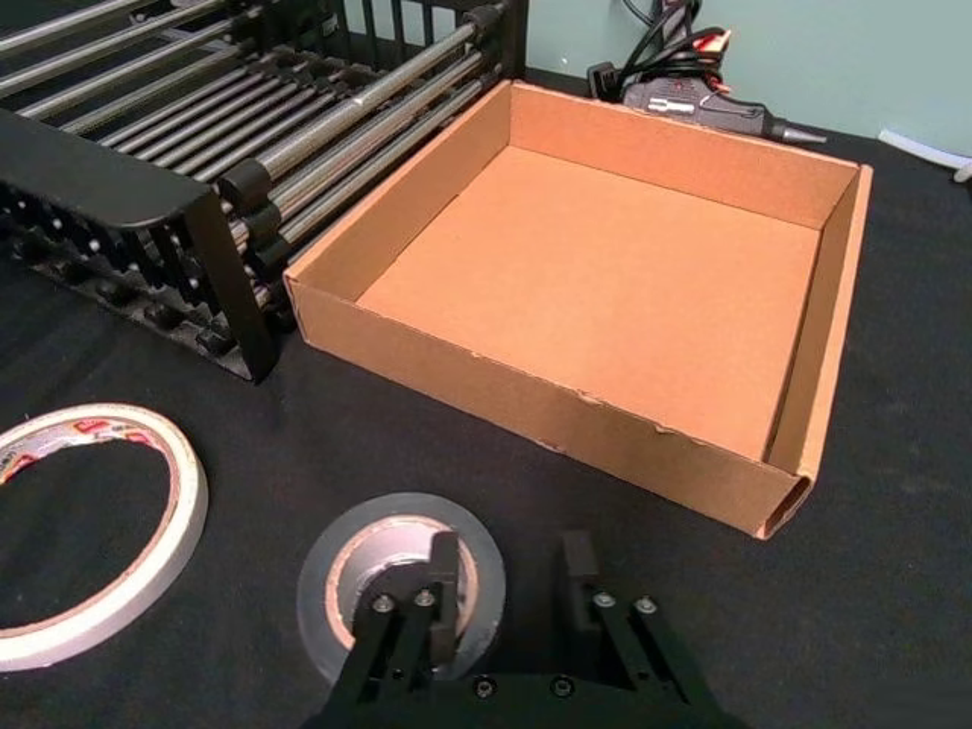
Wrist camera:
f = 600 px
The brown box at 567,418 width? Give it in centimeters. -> Best guess: 20.3 centimeters.
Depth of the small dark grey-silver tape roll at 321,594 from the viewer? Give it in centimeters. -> Approximately 18.1 centimeters.
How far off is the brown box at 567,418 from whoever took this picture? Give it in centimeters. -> 21.0 centimeters, roughly.
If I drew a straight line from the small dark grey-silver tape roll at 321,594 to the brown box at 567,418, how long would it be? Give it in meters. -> The distance is about 0.098 meters.
